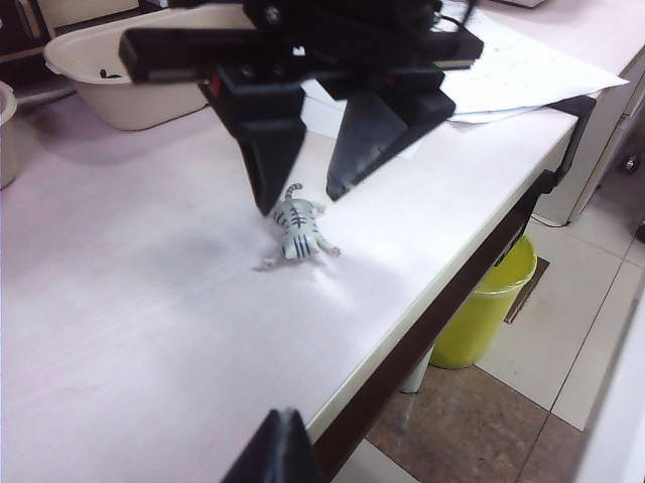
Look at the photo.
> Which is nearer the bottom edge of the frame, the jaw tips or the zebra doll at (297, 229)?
The jaw tips are closer to the bottom edge than the zebra doll at (297, 229).
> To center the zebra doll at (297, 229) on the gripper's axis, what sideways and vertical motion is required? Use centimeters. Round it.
Left by 1 centimeter, down by 4 centimeters.
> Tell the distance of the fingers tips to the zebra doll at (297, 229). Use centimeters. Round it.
17 centimeters.
